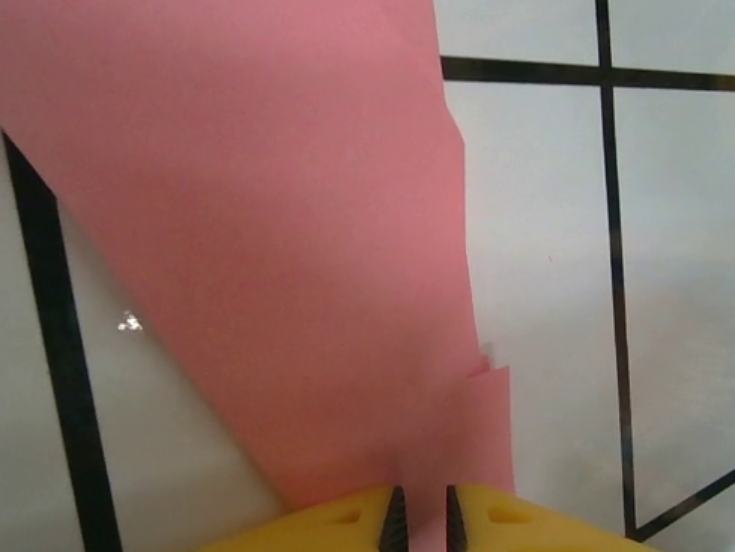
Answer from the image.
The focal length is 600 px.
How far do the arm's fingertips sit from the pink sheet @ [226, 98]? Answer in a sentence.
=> Measured at the fingertips, my distance to the pink sheet @ [226, 98] is 2.6 in.
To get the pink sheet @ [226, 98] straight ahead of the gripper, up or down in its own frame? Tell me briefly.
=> Move the gripper up.
